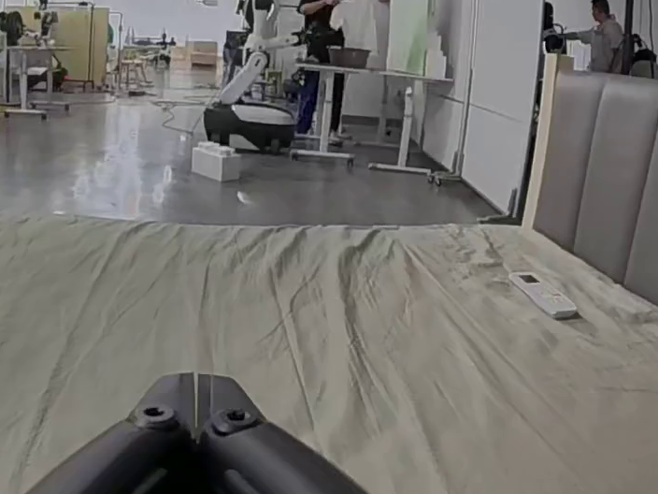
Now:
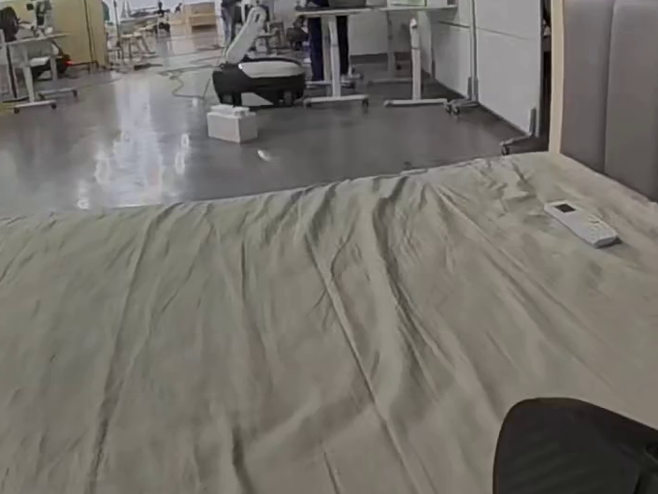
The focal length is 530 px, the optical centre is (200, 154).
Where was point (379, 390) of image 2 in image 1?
[320, 419]
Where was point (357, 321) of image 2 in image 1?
[308, 353]
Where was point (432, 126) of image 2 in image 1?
[412, 194]
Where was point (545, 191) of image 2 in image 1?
[511, 261]
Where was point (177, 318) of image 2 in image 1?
[132, 325]
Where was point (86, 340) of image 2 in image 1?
[39, 331]
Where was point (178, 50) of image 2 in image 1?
[175, 83]
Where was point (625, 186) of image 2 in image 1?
[591, 266]
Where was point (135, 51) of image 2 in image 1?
[133, 78]
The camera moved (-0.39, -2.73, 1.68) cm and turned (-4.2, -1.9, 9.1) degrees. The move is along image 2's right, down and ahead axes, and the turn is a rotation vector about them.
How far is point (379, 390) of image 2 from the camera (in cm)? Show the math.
Same point in image 1: (320, 419)
Lens distortion: too large to triangulate
Estimated depth ≈ 45.8 cm
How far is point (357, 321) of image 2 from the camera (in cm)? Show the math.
Same point in image 1: (308, 353)
Lens distortion: too large to triangulate
Estimated depth ≈ 57.2 cm
